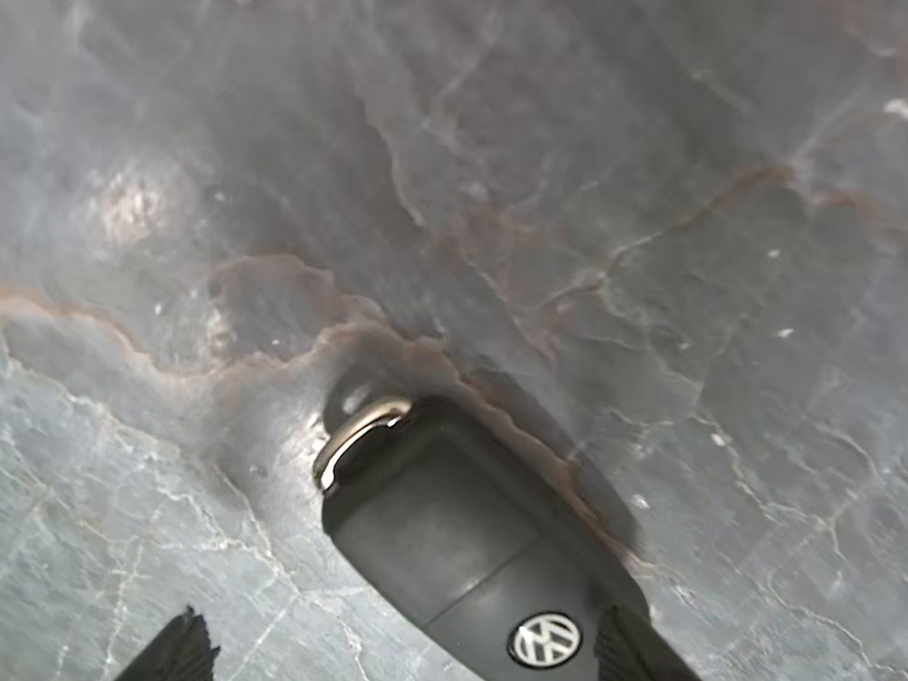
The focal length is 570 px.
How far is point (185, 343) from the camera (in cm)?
10.2
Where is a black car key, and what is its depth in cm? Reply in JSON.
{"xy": [459, 547], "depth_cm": 9.8}
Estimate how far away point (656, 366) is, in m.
0.105
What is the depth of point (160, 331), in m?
0.101
